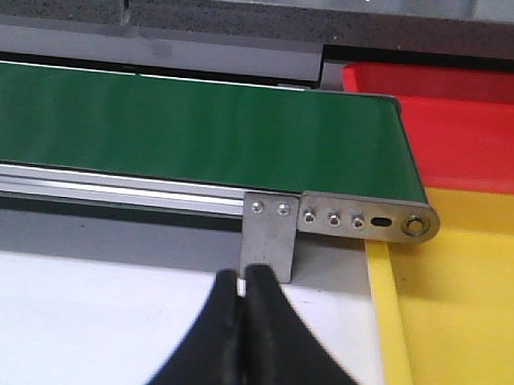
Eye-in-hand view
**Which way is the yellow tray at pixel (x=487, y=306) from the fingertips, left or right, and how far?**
That's 5.9 inches right.

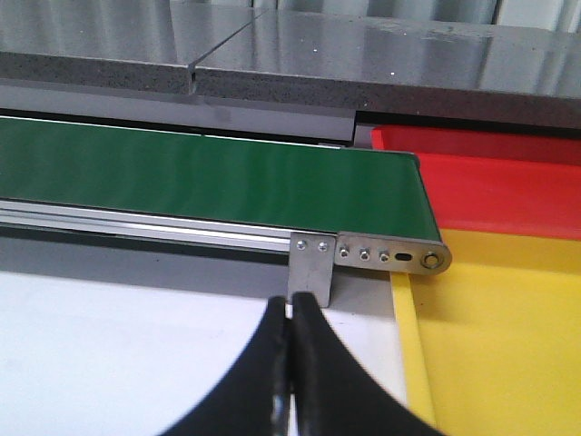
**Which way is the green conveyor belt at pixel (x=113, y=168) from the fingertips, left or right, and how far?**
That's 6.1 inches left.

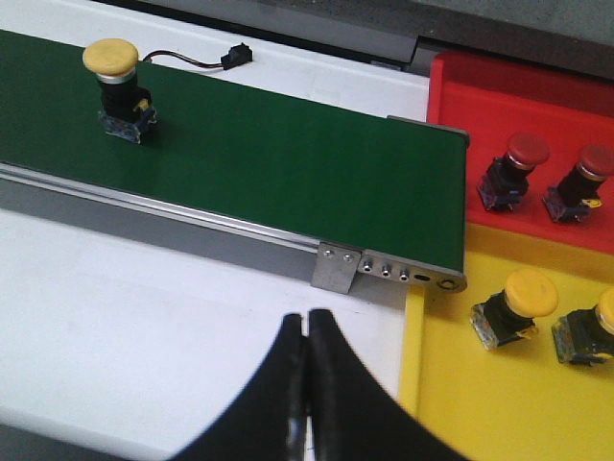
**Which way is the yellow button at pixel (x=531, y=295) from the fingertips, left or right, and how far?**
That's 6.1 inches right.

